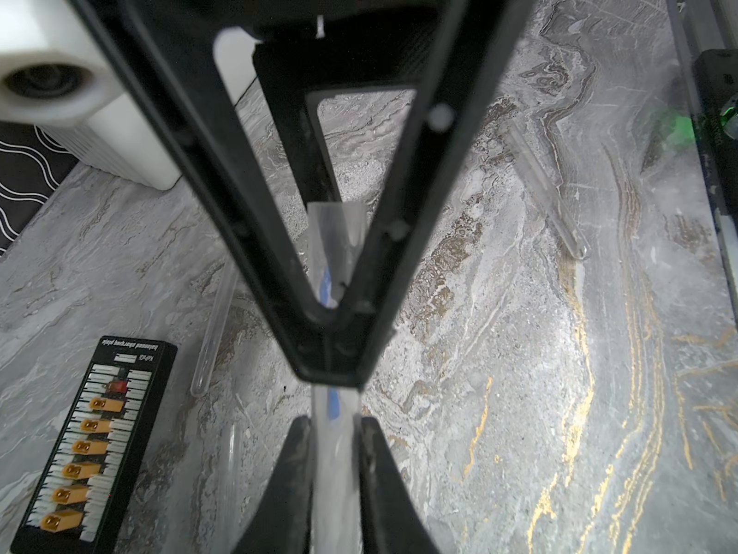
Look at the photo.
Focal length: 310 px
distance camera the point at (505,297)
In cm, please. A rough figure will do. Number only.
26
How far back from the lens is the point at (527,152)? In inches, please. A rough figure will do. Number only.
13
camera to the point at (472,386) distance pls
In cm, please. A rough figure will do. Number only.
24
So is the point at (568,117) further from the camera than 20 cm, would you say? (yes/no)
Yes
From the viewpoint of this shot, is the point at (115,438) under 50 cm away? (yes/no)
Yes
